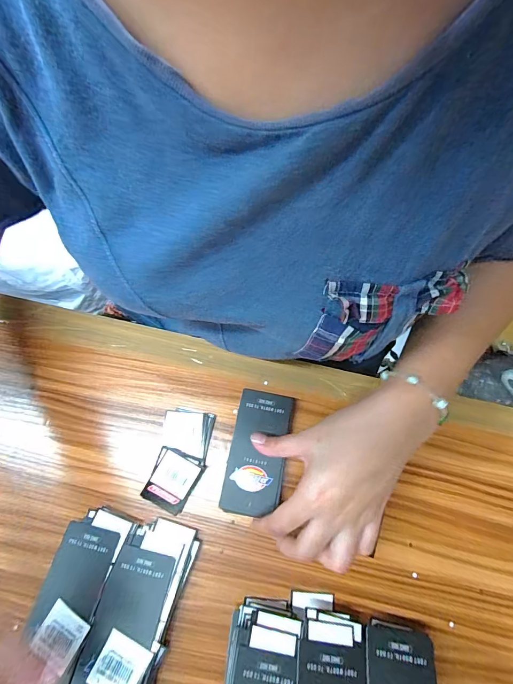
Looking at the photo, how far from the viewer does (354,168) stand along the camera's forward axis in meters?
0.15

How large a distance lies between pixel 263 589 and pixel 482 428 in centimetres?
25.7

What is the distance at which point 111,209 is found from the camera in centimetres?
19.0

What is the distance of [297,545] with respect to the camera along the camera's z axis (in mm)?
259

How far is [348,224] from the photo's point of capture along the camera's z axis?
170mm

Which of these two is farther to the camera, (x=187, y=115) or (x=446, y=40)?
(x=187, y=115)

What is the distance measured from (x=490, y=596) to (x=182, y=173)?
407 millimetres

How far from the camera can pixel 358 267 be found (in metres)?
0.18

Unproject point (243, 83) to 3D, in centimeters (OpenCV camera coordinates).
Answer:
(-0.5, -10.2, 13.8)

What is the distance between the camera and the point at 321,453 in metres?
0.26

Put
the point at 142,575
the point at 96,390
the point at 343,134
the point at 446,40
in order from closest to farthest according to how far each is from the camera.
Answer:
the point at 446,40
the point at 343,134
the point at 142,575
the point at 96,390

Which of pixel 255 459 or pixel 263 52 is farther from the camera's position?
pixel 255 459

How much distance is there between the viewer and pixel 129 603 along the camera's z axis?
10.94 inches

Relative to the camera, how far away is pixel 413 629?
290mm

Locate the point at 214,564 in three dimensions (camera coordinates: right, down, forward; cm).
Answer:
(-3.7, 19.6, 30.7)

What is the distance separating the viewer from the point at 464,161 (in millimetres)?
145

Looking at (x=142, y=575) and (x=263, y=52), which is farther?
(x=142, y=575)

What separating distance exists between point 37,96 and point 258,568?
0.36 m

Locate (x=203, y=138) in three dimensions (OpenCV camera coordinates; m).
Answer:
(-0.023, -0.090, 0.155)

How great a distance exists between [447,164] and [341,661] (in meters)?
0.33

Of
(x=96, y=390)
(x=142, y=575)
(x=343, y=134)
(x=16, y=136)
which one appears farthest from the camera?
(x=96, y=390)

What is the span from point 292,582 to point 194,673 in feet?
0.34

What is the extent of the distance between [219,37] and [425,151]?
0.296 ft
